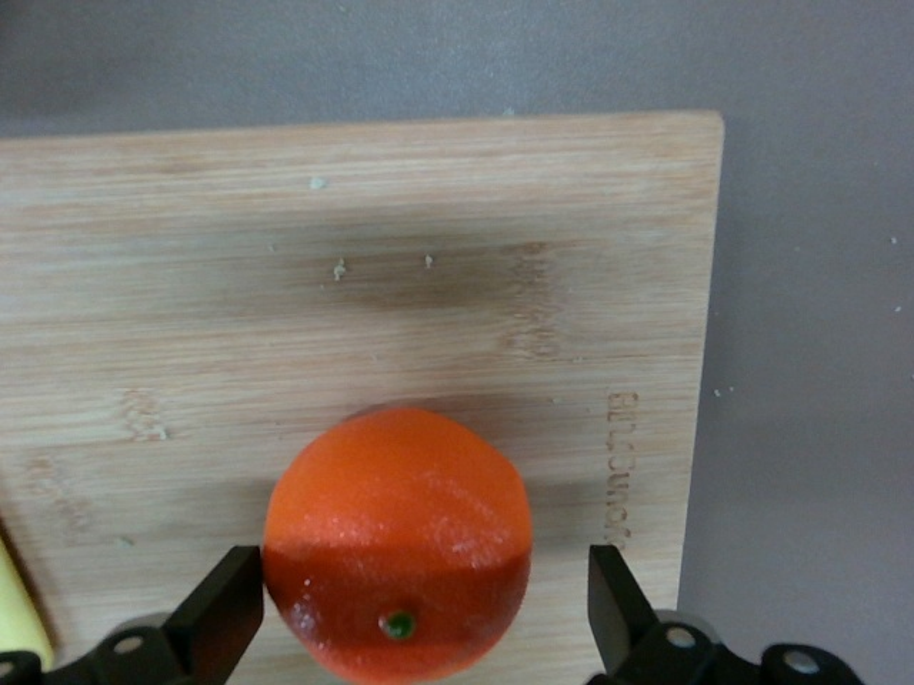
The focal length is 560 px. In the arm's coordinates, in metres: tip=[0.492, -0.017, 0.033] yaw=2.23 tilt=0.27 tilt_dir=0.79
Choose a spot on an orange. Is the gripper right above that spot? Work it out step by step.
Orange: pixel (397, 541)
Going straight down, the gripper lands at: (426, 557)
Offset right in the image ≈ -0.006 m
Offset up in the image ≈ 0.027 m
Image right, in the arm's axes = (cos(yaw), sin(yaw)) = (cos(2.23), sin(2.23)) = (-0.612, 0.790)
Image up, in the arm's axes = (-sin(yaw), cos(yaw)) = (-0.790, -0.612)
Move = offset right * image right + offset up * image up = -0.006 * (-0.612, 0.790) + 0.027 * (-0.790, -0.612) = (-0.018, -0.021) m
Target = tip + move = (0.492, -0.017) + (-0.018, -0.021) = (0.474, -0.038) m
Distance to move = sqrt((-0.018)^2 + (-0.021)^2) = 0.028 m
Lined up (within 0.02 m)? 0.028 >= 0.02, so no
